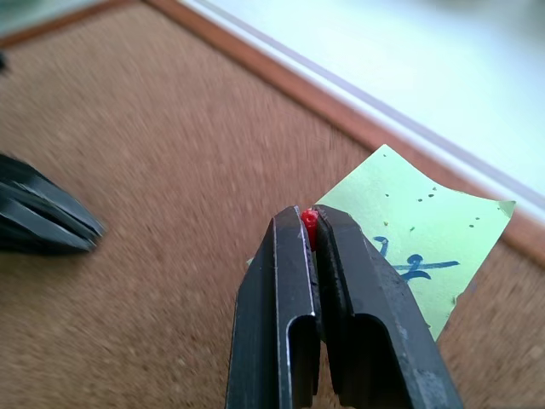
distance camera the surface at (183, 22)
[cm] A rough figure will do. Around 24 cm.
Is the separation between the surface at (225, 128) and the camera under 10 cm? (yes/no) No
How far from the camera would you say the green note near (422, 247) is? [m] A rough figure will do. About 0.13 m.
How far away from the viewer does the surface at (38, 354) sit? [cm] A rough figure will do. Its depth is about 12 cm.
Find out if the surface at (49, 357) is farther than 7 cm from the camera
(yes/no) Yes
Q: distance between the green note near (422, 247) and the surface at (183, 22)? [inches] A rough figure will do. The distance is about 9 in.
